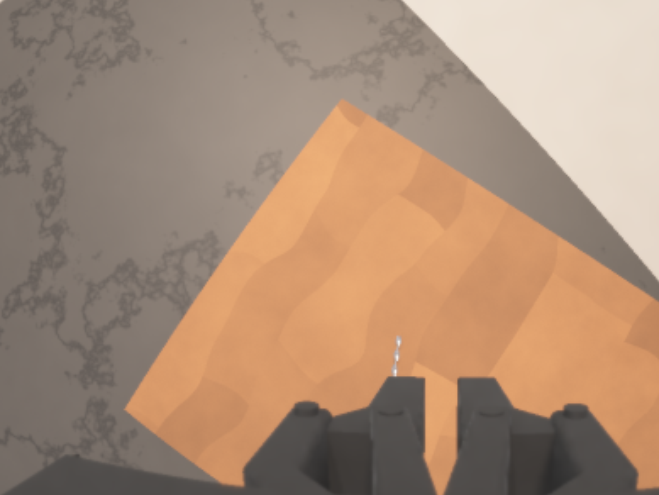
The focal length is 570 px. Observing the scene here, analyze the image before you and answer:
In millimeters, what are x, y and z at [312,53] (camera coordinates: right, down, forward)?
(-18, -167, 475)

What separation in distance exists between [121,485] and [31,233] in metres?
0.464

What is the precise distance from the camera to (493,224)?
0.437m

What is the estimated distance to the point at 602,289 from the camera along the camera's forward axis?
0.422 m

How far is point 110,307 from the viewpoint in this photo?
1.441 ft

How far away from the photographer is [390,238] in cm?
43.9

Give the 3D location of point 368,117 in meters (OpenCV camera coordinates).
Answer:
(0.031, -0.107, 0.460)

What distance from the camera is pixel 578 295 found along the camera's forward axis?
42.2 centimetres

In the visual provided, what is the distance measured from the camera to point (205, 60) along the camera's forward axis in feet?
1.571

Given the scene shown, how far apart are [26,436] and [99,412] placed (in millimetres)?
78

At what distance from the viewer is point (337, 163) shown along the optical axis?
17.84 inches

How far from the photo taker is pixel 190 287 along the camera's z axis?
440 millimetres

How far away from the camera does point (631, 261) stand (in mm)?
426

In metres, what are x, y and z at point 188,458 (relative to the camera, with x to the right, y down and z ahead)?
(-0.113, 0.162, 0.413)
